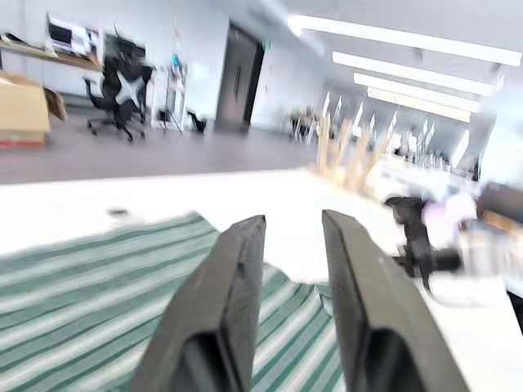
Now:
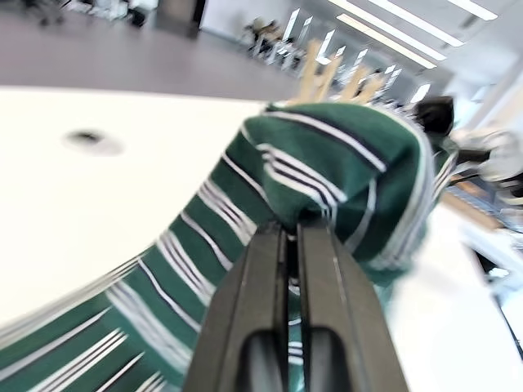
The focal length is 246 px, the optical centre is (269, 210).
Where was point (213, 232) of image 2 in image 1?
moved
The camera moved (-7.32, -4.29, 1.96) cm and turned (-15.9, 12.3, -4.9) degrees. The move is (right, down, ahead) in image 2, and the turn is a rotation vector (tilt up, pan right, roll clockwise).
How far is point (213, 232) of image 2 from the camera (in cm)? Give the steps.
In image 1: it moved, so can't triangulate
Estimated depth ~ 13.0 cm
